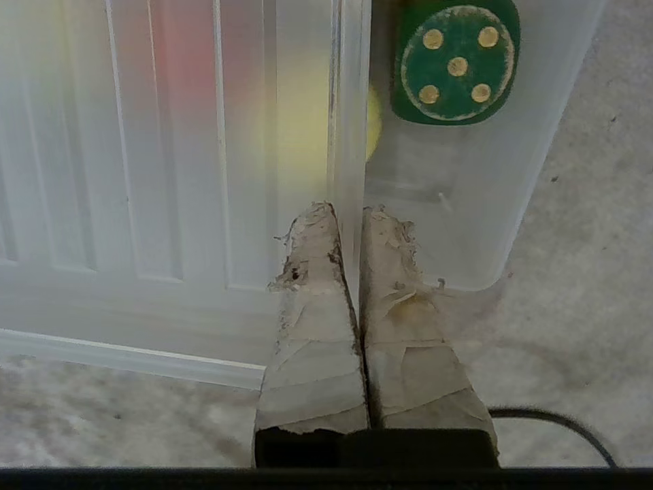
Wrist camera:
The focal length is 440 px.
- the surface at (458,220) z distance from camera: 10.9in
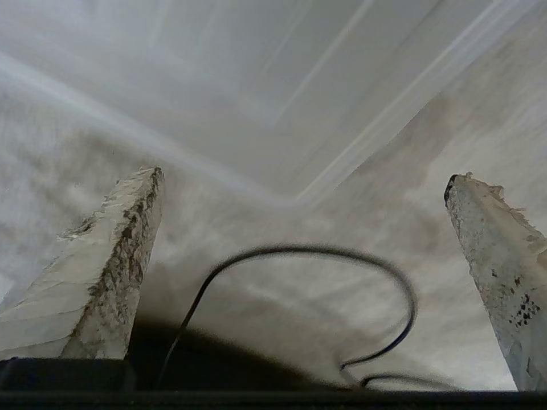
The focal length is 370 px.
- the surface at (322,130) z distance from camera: 9.1in
